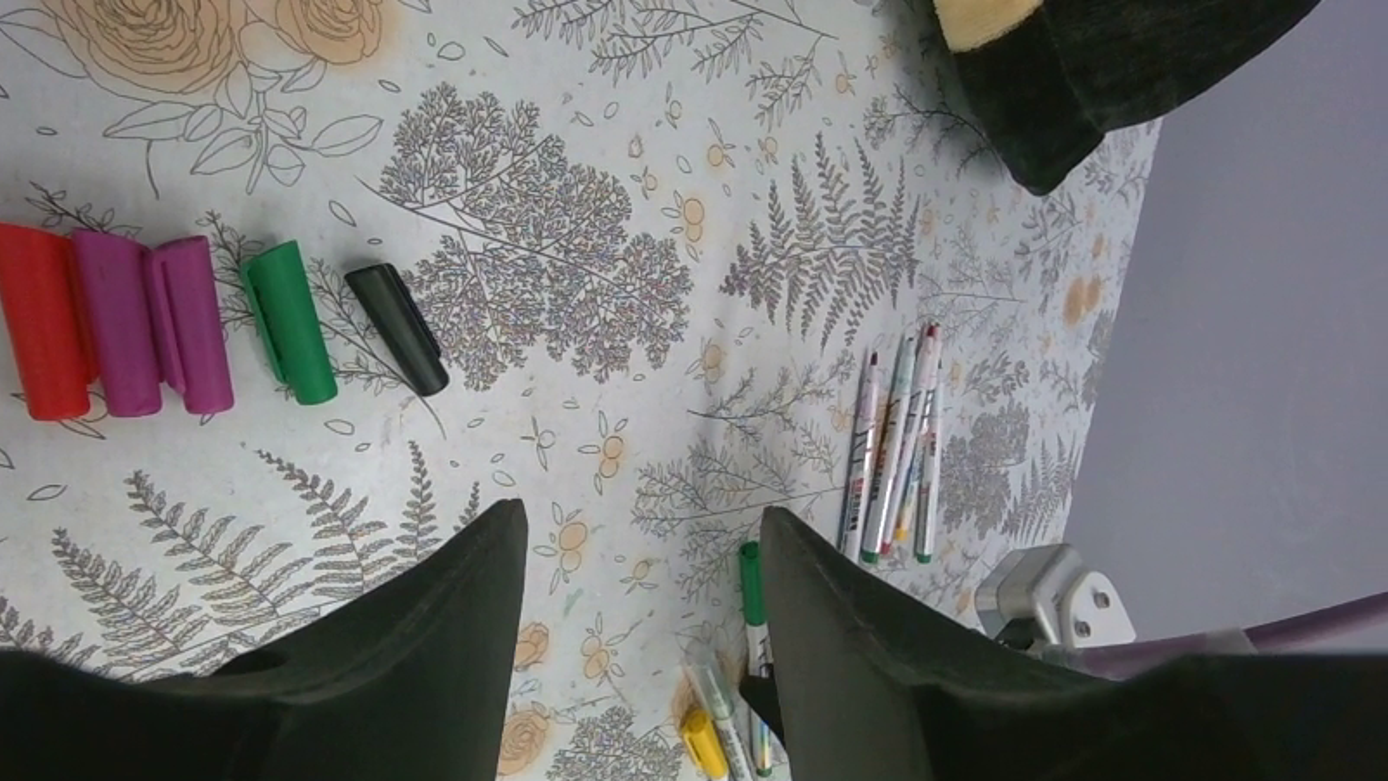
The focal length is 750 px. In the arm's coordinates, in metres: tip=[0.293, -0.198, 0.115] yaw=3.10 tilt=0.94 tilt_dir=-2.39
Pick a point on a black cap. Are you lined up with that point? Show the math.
Black cap: at (376, 284)
Where the gripper would land if it went straight down: (403, 418)
Offset right in the picture ~ -0.009 m
Offset up in the picture ~ 0.041 m
Picture right, in the arm's axes = (cos(yaw), sin(yaw)) = (cos(3.10), sin(3.10)) = (-0.999, 0.042)
Picture up, in the arm's axes = (-sin(yaw), cos(yaw)) = (-0.042, -0.999)
Move = offset right * picture right + offset up * picture up = -0.009 * (-0.999, 0.042) + 0.041 * (-0.042, -0.999) = (0.007, -0.041) m
Goal = tip + move = (0.293, -0.198) + (0.007, -0.041) = (0.300, -0.239) m
Length of the move = sqrt(0.007**2 + (-0.041)**2) = 0.042 m
Lined up (within 0.02 m)? 0.042 >= 0.02, so no
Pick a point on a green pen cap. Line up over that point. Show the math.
Green pen cap: at (274, 276)
Where the gripper would land if it went straight down: (403, 418)
Offset right in the picture ~ -0.035 m
Offset up in the picture ~ 0.045 m
Picture right, in the arm's axes = (cos(yaw), sin(yaw)) = (cos(3.10), sin(3.10)) = (-0.999, 0.042)
Picture up, in the arm's axes = (-sin(yaw), cos(yaw)) = (-0.042, -0.999)
Move = offset right * picture right + offset up * picture up = -0.035 * (-0.999, 0.042) + 0.045 * (-0.042, -0.999) = (0.033, -0.046) m
Goal = tip + move = (0.293, -0.198) + (0.033, -0.046) = (0.326, -0.244) m
Length of the move = sqrt(0.033**2 + (-0.046)**2) = 0.057 m
Lined up already (within 0.02 m)? 0.057 >= 0.02, so no
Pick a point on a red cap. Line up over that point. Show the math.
Red cap: at (30, 251)
Where the gripper would land if it went straight down: (403, 418)
Offset right in the picture ~ -0.081 m
Offset up in the picture ~ 0.051 m
Picture right, in the arm's axes = (cos(yaw), sin(yaw)) = (cos(3.10), sin(3.10)) = (-0.999, 0.042)
Picture up, in the arm's axes = (-sin(yaw), cos(yaw)) = (-0.042, -0.999)
Move = offset right * picture right + offset up * picture up = -0.081 * (-0.999, 0.042) + 0.051 * (-0.042, -0.999) = (0.079, -0.054) m
Goal = tip + move = (0.293, -0.198) + (0.079, -0.054) = (0.372, -0.252) m
Length of the move = sqrt(0.079**2 + (-0.054)**2) = 0.096 m
Lined up already (within 0.02 m)? 0.096 >= 0.02, so no
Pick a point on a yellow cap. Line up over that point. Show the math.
Yellow cap: at (698, 728)
Where the gripper would land if it went straight down: (403, 418)
Offset right in the picture ~ 0.127 m
Offset up in the picture ~ -0.172 m
Picture right, in the arm's axes = (cos(yaw), sin(yaw)) = (cos(3.10), sin(3.10)) = (-0.999, 0.042)
Picture up, in the arm's axes = (-sin(yaw), cos(yaw)) = (-0.042, -0.999)
Move = offset right * picture right + offset up * picture up = 0.127 * (-0.999, 0.042) + (-0.172) * (-0.042, -0.999) = (-0.120, 0.177) m
Goal = tip + move = (0.293, -0.198) + (-0.120, 0.177) = (0.173, -0.021) m
Length of the move = sqrt((-0.120)**2 + 0.177**2) = 0.214 m
Lined up already (within 0.02 m)? 0.214 >= 0.02, so no
